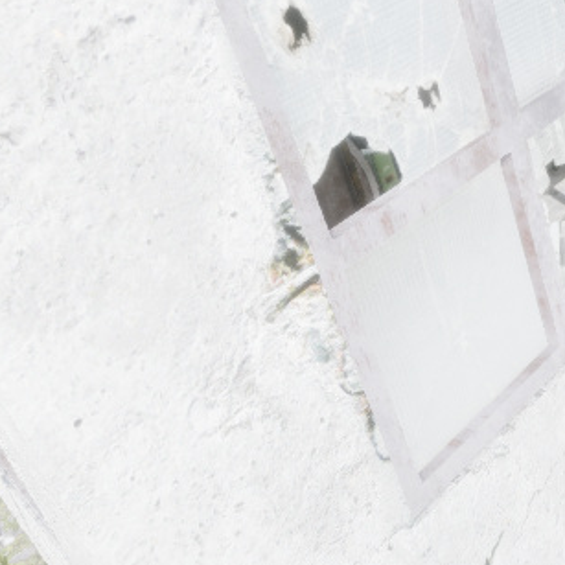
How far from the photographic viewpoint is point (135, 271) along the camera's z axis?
1.77 m

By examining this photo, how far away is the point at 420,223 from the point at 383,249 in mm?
5238

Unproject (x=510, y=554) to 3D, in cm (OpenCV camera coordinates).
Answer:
(110, 136, 308)

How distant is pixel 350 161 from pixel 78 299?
9788 millimetres

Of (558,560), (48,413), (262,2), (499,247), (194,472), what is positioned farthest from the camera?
(262,2)

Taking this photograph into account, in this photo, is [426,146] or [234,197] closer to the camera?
[234,197]

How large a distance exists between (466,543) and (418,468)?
0.43 meters

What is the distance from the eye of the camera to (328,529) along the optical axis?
90.6 inches

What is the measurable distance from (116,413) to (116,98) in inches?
37.4

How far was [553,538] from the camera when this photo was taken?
3319mm

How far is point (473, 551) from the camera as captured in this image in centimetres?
289

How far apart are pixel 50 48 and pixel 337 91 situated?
56.5 feet

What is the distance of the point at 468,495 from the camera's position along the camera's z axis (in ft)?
9.37

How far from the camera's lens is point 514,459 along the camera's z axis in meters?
3.08

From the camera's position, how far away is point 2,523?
894cm

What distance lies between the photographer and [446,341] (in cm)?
947

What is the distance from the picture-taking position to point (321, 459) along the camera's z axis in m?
2.27

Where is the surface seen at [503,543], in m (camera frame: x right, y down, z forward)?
(1.05, 1.29, 3.04)

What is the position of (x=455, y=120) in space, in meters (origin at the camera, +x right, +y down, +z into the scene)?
(3.86, -3.73, 15.21)

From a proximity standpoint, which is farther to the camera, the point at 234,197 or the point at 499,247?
the point at 499,247

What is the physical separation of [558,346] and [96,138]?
268 centimetres

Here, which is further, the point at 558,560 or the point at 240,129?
the point at 558,560

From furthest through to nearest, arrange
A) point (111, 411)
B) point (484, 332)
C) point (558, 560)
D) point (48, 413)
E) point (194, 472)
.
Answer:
1. point (484, 332)
2. point (558, 560)
3. point (194, 472)
4. point (111, 411)
5. point (48, 413)
